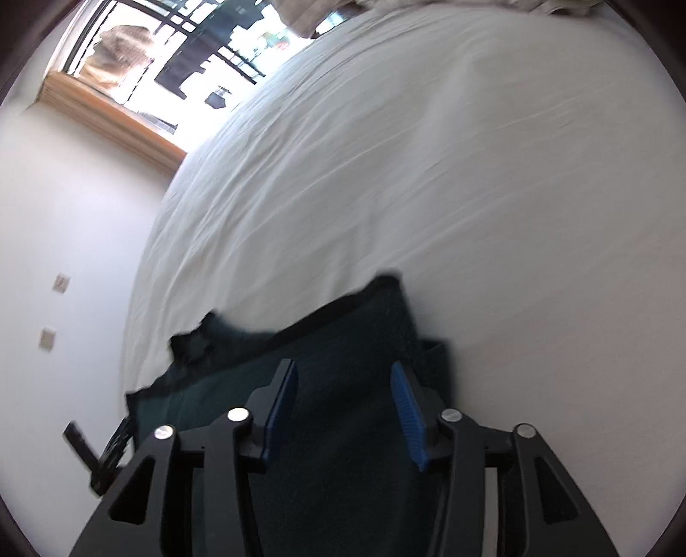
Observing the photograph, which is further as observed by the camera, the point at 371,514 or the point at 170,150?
the point at 170,150

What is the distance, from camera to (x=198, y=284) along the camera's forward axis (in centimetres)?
34.1

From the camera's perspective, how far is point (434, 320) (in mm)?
147

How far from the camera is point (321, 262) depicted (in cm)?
21.6

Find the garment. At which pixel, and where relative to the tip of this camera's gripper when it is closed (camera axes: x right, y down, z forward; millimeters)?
(343, 338), offset (-1, -11, 30)

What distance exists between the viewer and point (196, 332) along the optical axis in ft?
0.901

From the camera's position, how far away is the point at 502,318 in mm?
126

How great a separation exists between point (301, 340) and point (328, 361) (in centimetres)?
3.2

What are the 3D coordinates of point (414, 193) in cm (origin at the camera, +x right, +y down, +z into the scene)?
(5.5, -8.0, 18.7)

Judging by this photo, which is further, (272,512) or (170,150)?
(170,150)

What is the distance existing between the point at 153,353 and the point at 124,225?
1.630 m

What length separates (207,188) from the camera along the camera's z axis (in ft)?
1.680

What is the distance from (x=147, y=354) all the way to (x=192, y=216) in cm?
30.9

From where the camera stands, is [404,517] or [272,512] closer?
[404,517]

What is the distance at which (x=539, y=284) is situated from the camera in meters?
0.119

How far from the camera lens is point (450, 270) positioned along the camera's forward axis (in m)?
0.152

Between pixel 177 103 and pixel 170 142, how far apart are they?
1.526m

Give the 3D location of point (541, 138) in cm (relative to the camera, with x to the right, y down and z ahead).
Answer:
(15.9, -12.8, 13.7)
